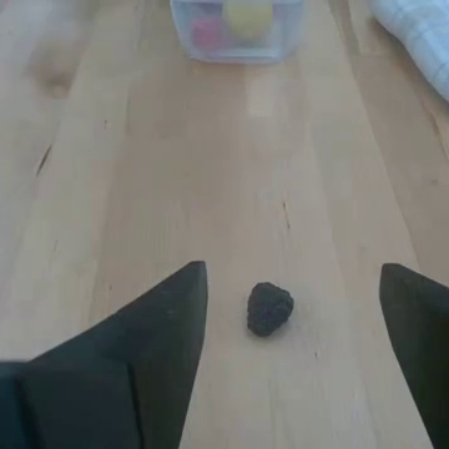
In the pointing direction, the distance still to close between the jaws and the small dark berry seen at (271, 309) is 3.3 inches.
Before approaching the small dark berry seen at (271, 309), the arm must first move 0.1 inches to the left and 2.3 inches down.
